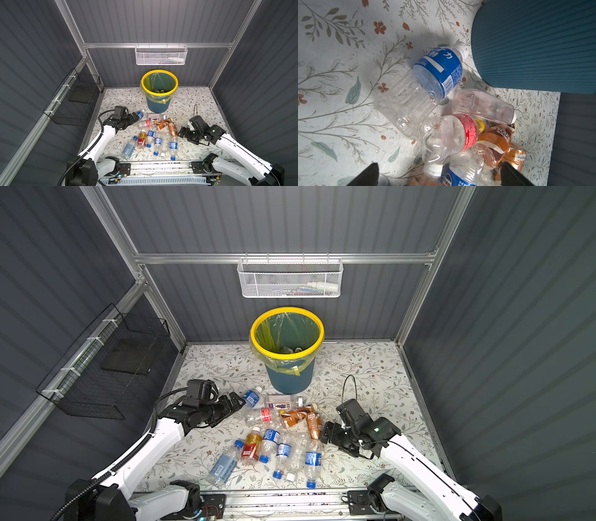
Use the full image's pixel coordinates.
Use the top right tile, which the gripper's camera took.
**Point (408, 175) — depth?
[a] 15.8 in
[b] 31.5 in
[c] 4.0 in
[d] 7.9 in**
d

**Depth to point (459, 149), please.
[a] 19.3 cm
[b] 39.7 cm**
a

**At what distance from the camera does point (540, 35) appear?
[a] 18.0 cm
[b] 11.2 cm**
a

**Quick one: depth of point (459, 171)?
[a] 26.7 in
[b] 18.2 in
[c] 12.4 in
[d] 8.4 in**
d

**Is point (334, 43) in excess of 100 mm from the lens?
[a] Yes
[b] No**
a

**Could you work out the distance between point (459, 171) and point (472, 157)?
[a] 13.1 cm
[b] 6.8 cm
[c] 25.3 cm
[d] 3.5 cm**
d

